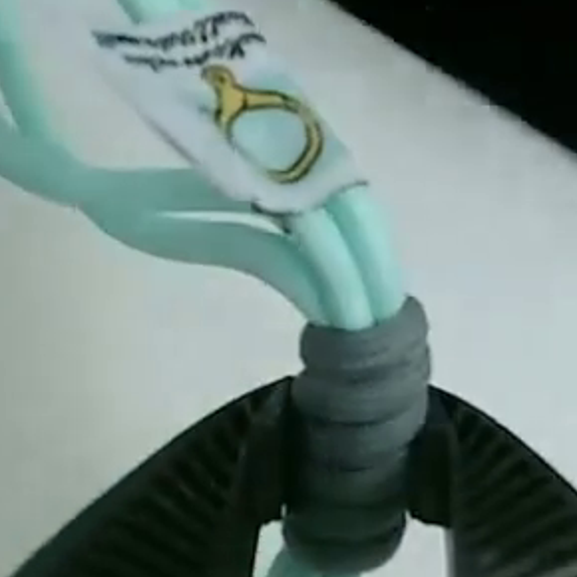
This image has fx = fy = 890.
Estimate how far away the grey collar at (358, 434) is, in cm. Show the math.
Physical span: about 1.7 cm
Endpoints: (297, 431), (414, 437)
Span in the image = sqrt((414 - 297)^2 + (437 - 431)^2) = 117 px
Distance = focal length * physical span / span in the image = 890 * 1.7 / 117 = 12.9 cm
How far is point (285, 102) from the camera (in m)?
0.116
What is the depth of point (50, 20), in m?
0.404
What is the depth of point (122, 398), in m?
0.357
